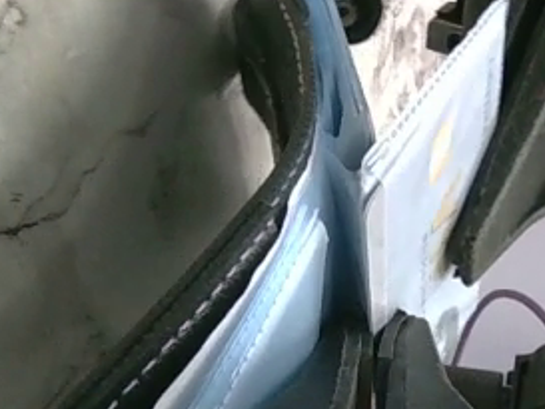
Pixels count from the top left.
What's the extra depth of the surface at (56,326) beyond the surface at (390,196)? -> Close to 3.8 centimeters.
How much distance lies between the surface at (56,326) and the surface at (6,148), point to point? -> The distance is about 3.7 centimeters.
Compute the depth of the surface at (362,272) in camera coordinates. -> I'd estimate 12.1 centimeters.
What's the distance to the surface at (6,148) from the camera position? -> Looks like 14.0 centimeters.
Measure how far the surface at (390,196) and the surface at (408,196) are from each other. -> That's roughly 0.8 centimeters.
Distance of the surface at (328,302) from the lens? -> It's 12.2 centimeters away.
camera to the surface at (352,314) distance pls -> That's 12.8 centimeters.
